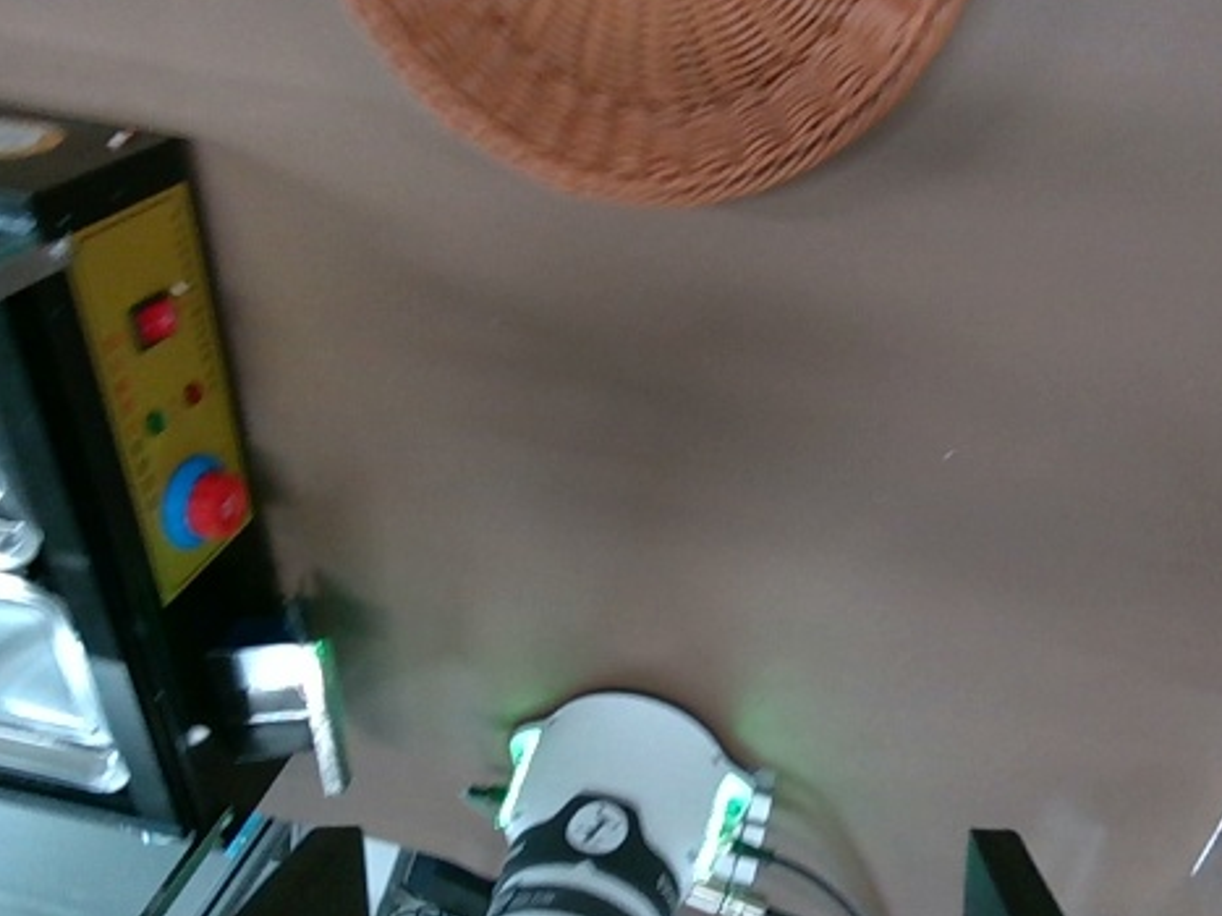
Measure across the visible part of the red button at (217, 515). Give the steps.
Real span ≈ 4.2 cm
Opposite edges: (217, 472), (217, 540)
Apparent span = 540 − 472 = 68 px
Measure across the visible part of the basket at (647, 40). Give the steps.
Real span ≈ 25.3 cm
Opposite edges: (375, 40), (943, 40)
Apparent span = 943 − 375 = 568 px
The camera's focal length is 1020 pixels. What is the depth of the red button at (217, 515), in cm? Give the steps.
Distance = focal length × real span ÷ apparent span = 1020 × 4.2 ÷ 68 = 63.0 cm
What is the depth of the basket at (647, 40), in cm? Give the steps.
Distance = focal length × real span ÷ apparent span = 1020 × 25.3 ÷ 568 = 45.4 cm
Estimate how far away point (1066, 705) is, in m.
0.684
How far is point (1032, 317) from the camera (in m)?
0.538
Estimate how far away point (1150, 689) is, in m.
0.664
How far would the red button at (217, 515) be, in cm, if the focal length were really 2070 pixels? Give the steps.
Distance = focal length × real span ÷ apparent span = 2070 × 4.2 ÷ 68 = 127.9 cm
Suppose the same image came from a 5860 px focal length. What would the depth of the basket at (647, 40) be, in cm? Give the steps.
Distance = focal length × real span ÷ apparent span = 5860 × 25.3 ÷ 568 = 261.0 cm
